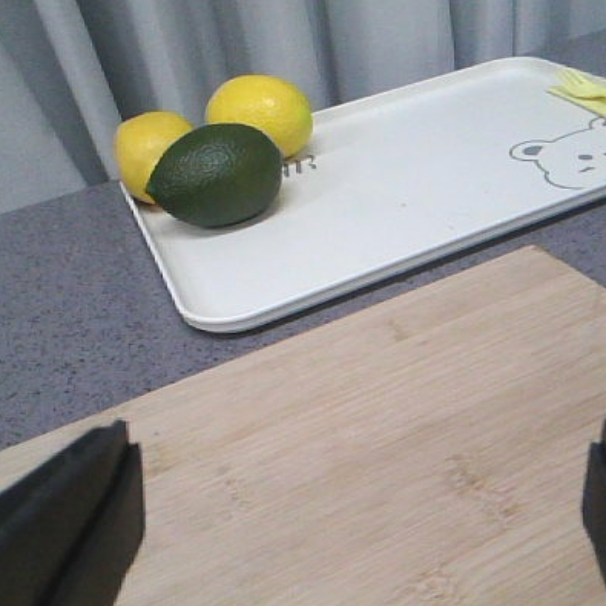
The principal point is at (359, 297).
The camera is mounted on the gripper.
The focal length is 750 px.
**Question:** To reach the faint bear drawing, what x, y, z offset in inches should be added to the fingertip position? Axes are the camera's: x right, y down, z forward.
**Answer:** (5.9, -4.9, 15.3)

